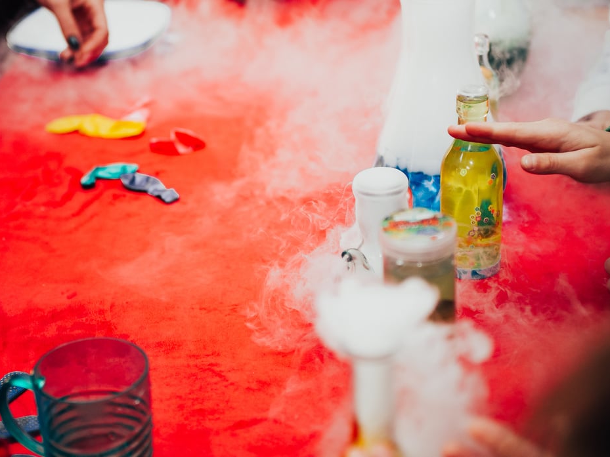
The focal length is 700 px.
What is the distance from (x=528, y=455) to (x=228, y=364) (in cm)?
52

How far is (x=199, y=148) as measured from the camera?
1685 millimetres

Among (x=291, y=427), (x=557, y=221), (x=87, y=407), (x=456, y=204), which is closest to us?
(x=87, y=407)

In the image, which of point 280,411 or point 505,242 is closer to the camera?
point 280,411

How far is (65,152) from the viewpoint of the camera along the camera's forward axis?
171cm

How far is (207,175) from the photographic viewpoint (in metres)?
1.54

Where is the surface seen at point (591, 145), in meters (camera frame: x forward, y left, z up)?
(0.99, -0.40, 0.12)

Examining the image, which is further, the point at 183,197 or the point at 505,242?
the point at 183,197

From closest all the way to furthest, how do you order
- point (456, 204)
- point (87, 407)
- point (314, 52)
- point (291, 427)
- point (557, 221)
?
point (87, 407) < point (291, 427) < point (456, 204) < point (557, 221) < point (314, 52)

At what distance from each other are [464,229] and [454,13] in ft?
1.11

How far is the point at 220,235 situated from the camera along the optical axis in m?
1.30

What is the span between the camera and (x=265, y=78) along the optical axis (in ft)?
6.92

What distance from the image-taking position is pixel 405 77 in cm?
116

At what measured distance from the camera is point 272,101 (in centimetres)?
193

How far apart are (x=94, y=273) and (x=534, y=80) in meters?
1.22

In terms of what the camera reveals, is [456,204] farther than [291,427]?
Yes

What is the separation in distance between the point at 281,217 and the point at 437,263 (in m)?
0.56

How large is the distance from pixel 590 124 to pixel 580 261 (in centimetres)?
33

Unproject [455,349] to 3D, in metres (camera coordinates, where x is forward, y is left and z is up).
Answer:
(0.79, -0.17, -0.14)

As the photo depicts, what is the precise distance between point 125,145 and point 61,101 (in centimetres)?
51

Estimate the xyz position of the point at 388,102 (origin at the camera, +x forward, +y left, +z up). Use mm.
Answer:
(1312, -156, 236)

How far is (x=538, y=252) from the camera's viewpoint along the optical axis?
1149 mm

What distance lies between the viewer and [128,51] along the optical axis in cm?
236
